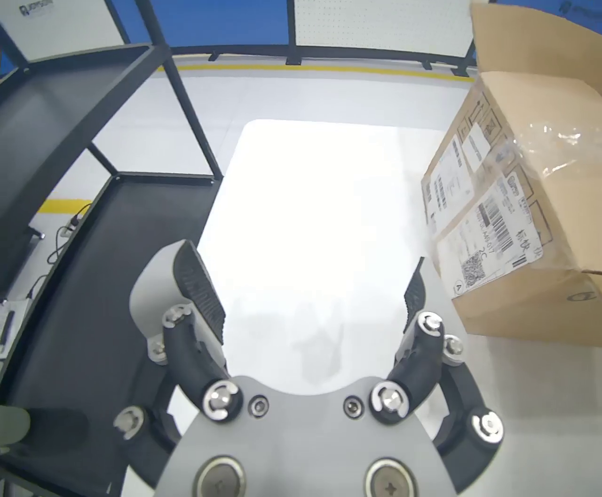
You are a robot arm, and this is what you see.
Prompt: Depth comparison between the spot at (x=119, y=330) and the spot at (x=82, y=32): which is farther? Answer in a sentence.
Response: Looking at the spot at (x=119, y=330) and the spot at (x=82, y=32), the one further back is the spot at (x=82, y=32).

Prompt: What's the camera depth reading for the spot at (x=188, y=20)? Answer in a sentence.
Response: Looking through the camera, the spot at (x=188, y=20) is about 168.2 centimetres away.

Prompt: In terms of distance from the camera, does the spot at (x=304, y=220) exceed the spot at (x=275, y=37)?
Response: No.

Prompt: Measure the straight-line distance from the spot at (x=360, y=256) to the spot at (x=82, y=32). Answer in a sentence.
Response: Taking depth into account, the spot at (x=360, y=256) and the spot at (x=82, y=32) are 309.8 centimetres apart.

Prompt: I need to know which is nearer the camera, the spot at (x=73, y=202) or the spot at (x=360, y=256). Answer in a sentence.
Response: Weighing the spot at (x=73, y=202) against the spot at (x=360, y=256) for camera distance, the nearer is the spot at (x=360, y=256).

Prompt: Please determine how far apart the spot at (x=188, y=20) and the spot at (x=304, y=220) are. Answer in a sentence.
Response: The real-world distance between the spot at (x=188, y=20) and the spot at (x=304, y=220) is approximately 246.5 centimetres.

